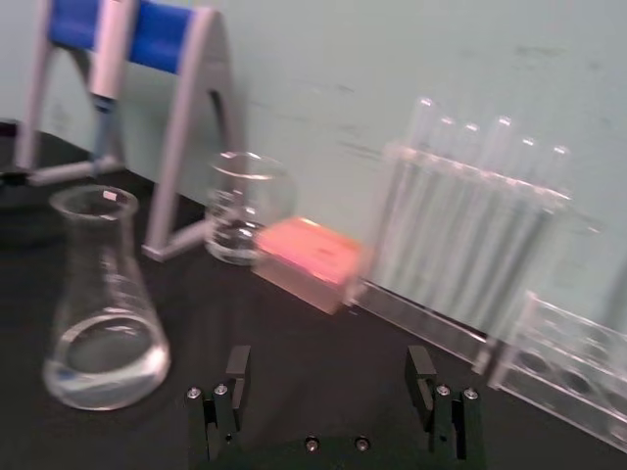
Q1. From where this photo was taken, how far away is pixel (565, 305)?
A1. 38.2 centimeters

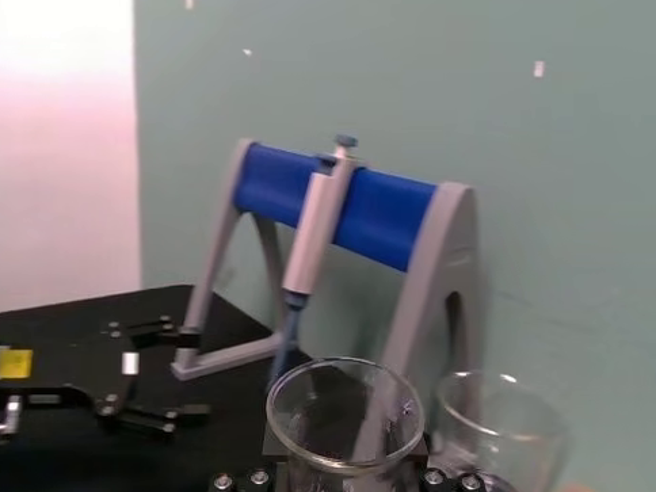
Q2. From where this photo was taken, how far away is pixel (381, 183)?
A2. 43.4 centimeters

